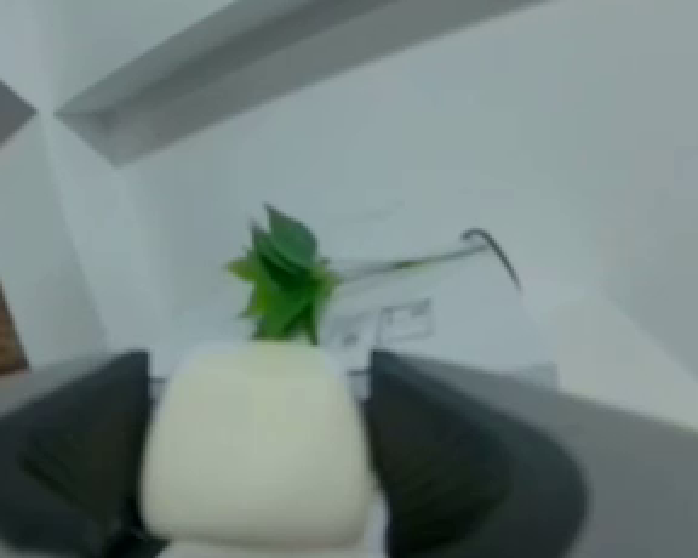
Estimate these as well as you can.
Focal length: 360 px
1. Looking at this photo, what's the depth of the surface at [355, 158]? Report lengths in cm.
Estimated at 66 cm.
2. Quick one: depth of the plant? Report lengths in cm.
About 36 cm from the camera.
